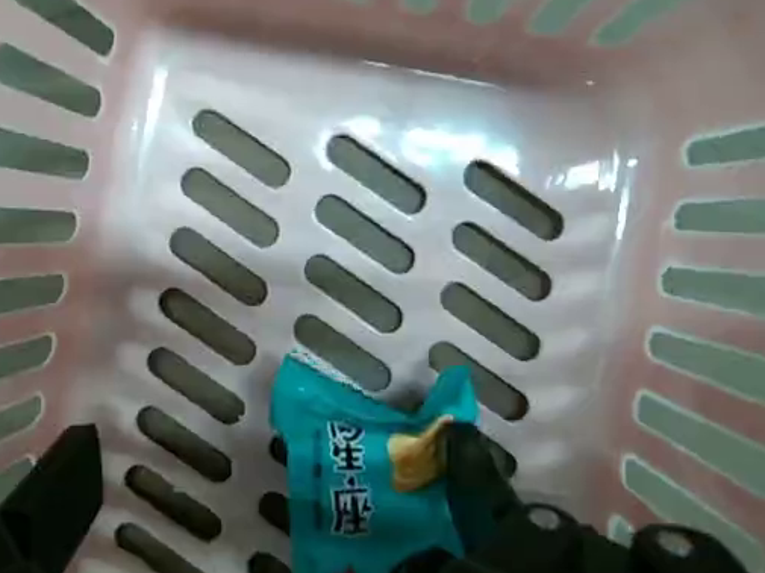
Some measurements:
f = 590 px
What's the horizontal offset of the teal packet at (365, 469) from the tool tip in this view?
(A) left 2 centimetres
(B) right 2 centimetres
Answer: B
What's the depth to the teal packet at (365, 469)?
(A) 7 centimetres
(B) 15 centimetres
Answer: B
